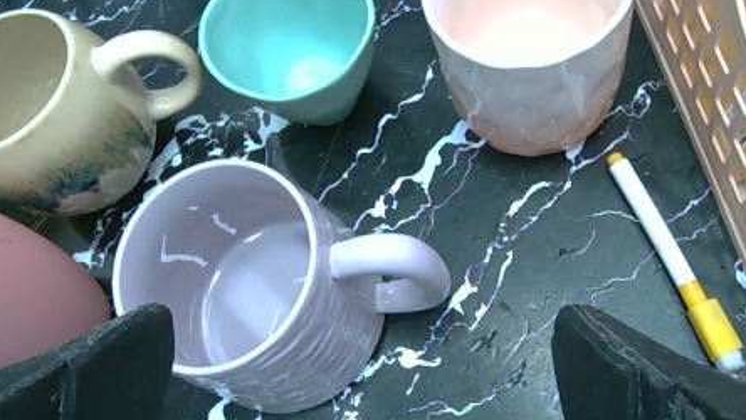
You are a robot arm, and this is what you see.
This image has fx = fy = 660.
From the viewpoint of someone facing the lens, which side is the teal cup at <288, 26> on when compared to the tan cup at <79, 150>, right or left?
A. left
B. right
A
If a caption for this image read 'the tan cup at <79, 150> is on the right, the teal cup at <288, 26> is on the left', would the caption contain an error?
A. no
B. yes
B
